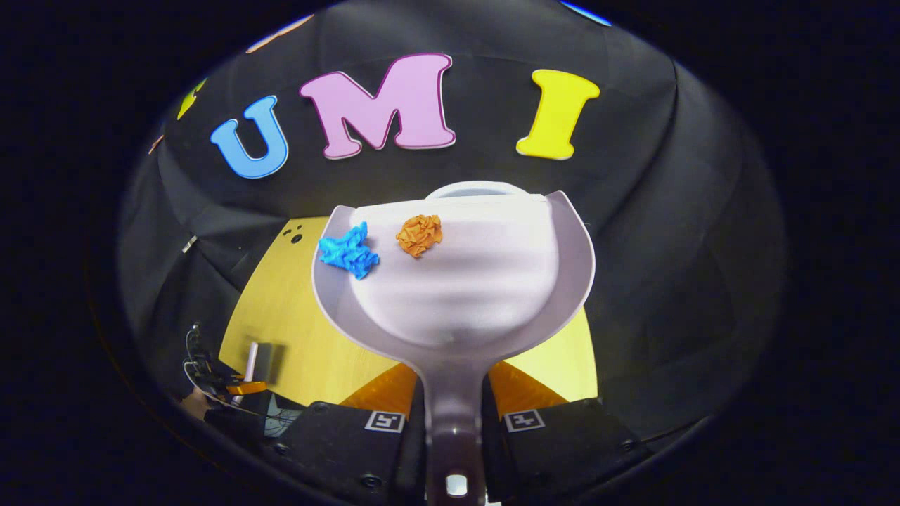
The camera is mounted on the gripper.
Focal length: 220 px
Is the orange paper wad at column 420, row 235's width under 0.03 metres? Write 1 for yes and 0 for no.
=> 0
